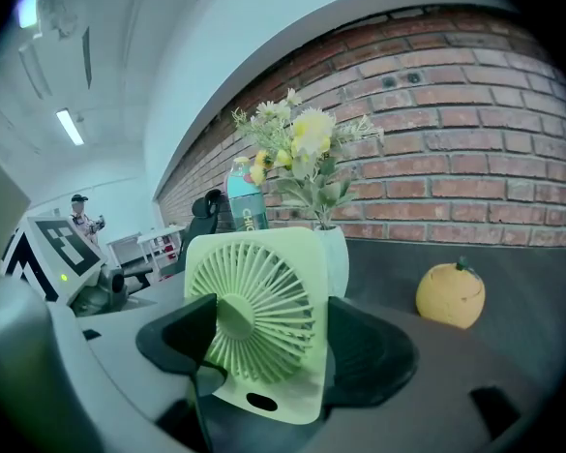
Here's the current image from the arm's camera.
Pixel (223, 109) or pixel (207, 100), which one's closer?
pixel (207, 100)
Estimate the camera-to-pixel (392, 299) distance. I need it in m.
approximately 0.193 meters
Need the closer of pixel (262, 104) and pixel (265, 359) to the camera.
pixel (265, 359)
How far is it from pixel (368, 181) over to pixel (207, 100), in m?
approximately 0.746 meters
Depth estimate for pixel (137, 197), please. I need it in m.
approximately 2.645 meters
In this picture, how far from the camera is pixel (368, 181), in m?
approximately 0.378 meters
